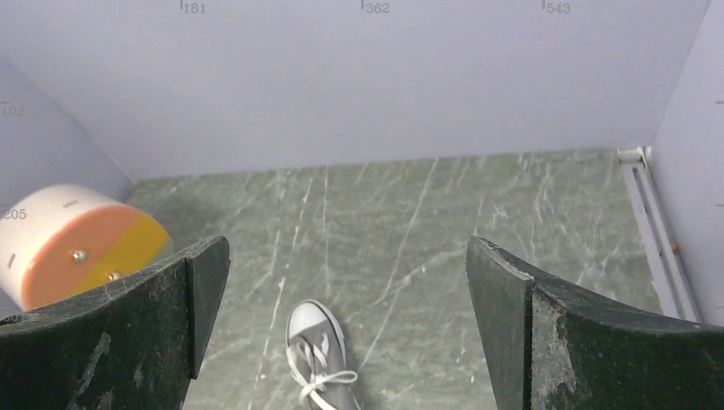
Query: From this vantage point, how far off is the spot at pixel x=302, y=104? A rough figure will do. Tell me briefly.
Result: Depth: 31 inches.
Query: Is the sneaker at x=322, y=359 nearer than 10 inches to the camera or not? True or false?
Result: False
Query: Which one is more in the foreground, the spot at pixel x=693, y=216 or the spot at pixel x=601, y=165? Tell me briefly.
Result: Closer: the spot at pixel x=693, y=216
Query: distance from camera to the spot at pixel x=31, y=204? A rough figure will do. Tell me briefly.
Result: It's about 27 inches away.
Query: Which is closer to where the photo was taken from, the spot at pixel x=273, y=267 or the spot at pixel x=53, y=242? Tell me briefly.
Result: Closer: the spot at pixel x=53, y=242
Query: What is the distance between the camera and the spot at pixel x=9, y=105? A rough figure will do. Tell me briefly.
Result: About 32 inches from the camera.
